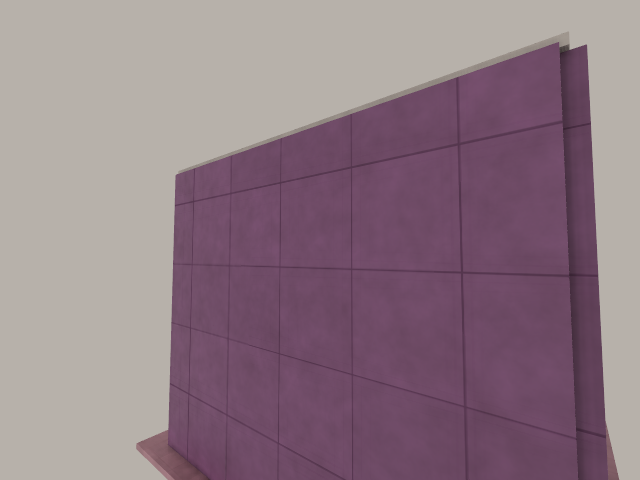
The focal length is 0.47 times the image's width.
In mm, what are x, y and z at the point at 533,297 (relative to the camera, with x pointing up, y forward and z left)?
(-212, 1130, -788)

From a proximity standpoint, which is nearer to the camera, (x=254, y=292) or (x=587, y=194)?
(x=587, y=194)

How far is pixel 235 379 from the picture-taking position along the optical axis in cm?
221.6

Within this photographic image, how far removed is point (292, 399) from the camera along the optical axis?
1.86m

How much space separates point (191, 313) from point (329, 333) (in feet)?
4.89

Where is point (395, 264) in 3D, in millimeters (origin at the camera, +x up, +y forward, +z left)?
(-118, 1478, -364)

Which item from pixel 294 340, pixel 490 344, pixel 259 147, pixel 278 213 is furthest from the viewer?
pixel 259 147

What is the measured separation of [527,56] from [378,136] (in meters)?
0.66

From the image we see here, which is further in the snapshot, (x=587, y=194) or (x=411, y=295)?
(x=411, y=295)

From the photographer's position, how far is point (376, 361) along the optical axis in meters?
1.52

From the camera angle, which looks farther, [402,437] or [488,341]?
[402,437]

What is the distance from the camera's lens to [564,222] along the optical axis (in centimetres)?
108.4

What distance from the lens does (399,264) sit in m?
1.47

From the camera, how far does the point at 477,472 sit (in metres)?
1.22

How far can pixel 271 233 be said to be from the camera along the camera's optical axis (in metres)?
2.04

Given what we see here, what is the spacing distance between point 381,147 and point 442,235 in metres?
0.55

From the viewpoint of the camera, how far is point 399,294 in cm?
145.9

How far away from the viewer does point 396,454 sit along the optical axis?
1.43 meters

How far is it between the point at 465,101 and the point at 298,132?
3.218 ft

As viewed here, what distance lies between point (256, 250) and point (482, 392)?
4.981 feet

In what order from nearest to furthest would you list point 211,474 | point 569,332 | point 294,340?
point 569,332 < point 294,340 < point 211,474

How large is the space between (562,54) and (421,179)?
67.5 cm

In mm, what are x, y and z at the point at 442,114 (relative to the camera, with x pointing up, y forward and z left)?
(561, 1369, -547)
